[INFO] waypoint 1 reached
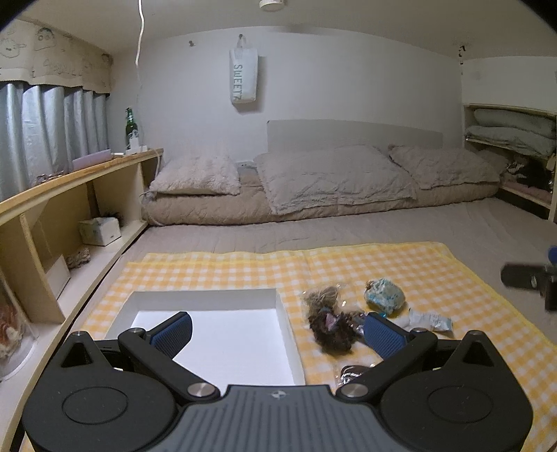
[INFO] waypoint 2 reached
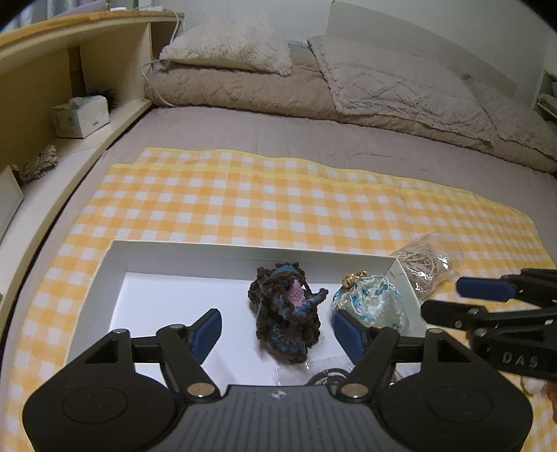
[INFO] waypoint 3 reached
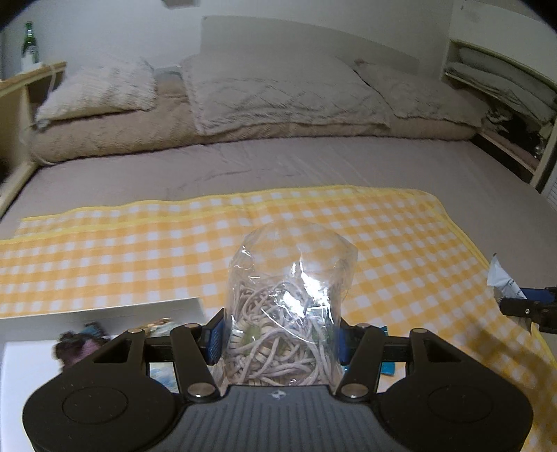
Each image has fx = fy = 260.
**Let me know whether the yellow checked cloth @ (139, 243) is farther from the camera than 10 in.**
Yes.

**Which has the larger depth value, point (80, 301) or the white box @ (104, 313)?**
Point (80, 301).

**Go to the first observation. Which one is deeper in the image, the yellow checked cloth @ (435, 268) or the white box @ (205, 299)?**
The yellow checked cloth.

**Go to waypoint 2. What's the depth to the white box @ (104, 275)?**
8.2 in.

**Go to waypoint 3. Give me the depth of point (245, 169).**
22.1 in.

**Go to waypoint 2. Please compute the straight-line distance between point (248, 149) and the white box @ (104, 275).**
14.3 in.

